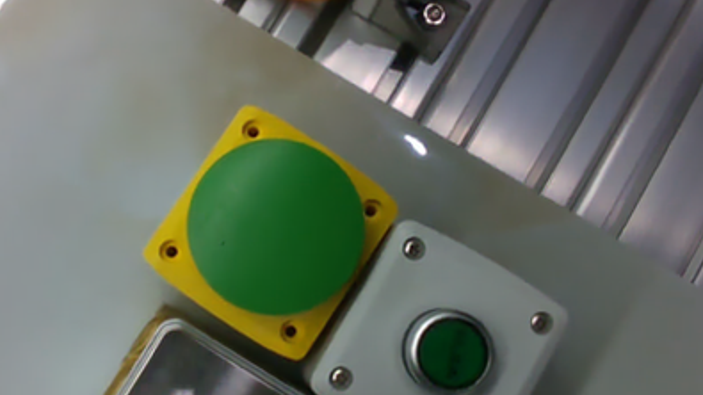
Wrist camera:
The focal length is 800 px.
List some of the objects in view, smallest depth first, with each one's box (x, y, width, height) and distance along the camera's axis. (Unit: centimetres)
- yellow green push button: [187, 139, 178, 176], 26.1 cm
- yellow green push button: [404, 311, 87, 80], 26.6 cm

